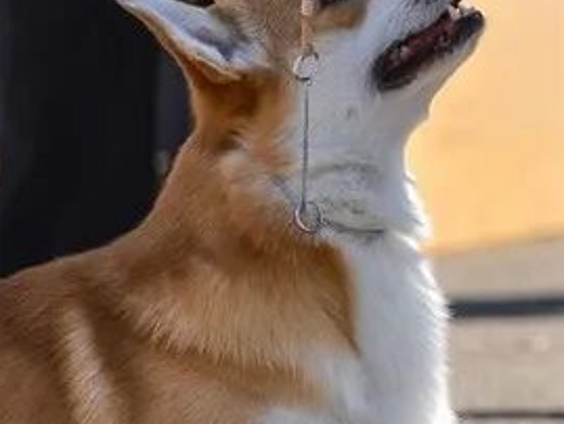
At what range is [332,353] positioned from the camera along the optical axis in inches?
273

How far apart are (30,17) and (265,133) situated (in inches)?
84.6

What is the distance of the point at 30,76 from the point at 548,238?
8.60 m

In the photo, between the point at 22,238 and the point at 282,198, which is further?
the point at 22,238

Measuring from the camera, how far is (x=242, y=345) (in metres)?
6.97

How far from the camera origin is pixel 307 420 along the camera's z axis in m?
6.90

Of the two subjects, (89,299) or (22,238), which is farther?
(22,238)

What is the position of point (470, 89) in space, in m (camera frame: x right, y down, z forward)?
(0.55, -0.36, 16.98)

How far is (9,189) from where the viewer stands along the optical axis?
939 cm

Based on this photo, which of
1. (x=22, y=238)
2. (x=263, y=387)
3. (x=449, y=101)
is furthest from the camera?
(x=449, y=101)

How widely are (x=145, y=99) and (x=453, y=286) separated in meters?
6.21

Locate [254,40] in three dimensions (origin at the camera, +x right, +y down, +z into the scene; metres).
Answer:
(-0.03, -0.21, 7.23)

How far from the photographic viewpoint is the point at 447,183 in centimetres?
1687

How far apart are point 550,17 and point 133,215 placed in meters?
8.72

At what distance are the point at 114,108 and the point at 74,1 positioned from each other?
0.23 m

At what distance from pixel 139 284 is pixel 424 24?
481mm

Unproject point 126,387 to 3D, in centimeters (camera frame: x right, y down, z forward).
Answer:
(-19, 21, 704)

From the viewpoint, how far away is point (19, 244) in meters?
9.37

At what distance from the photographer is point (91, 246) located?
930cm

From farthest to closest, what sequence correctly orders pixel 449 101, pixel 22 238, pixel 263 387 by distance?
pixel 449 101
pixel 22 238
pixel 263 387

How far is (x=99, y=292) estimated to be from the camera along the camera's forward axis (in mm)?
7215

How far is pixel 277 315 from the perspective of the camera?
22.9ft
